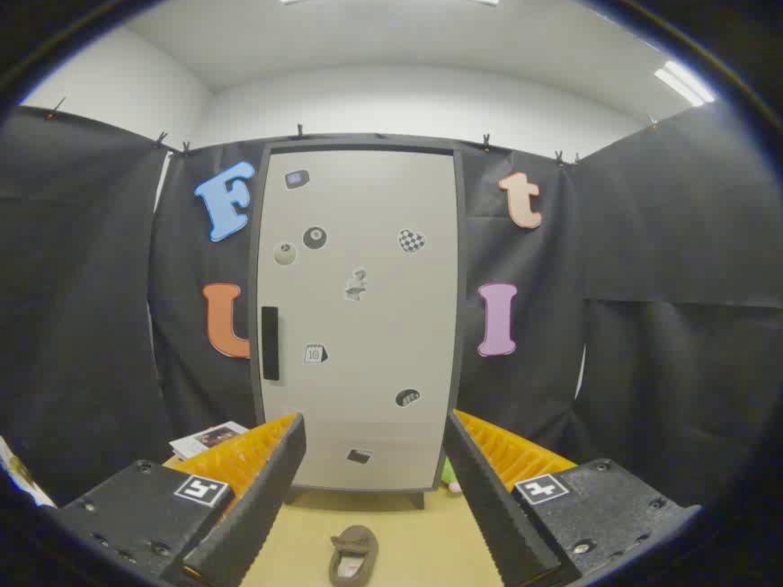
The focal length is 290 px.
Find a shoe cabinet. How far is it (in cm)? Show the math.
Pixel: (360, 317)
Edge pixels: (247, 310), (458, 318)
Apparent size = √((458 - 247)² + (318 - 310)²) = 211 px
Real size ≈ 38.1 cm
Depth = focal length × real size / apparent size = 290 × 38.1 / 211 = 52.4 cm
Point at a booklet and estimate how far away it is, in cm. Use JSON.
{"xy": [207, 440], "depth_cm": 69.7}
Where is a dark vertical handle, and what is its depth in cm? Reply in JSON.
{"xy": [270, 343], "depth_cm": 50.9}
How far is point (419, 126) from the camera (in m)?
1.037
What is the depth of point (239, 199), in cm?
103.1
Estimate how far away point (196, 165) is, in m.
1.022
